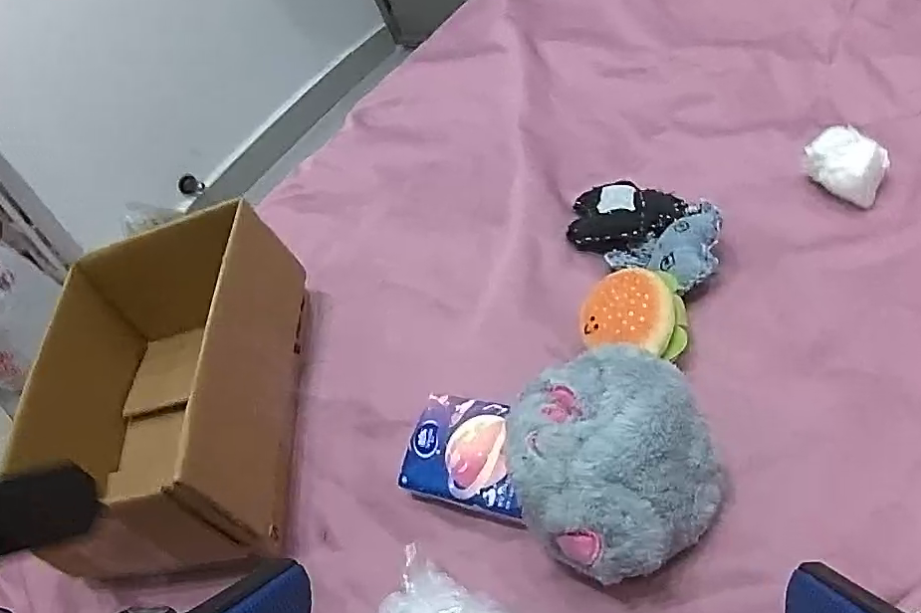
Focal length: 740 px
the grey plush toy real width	7.8 cm
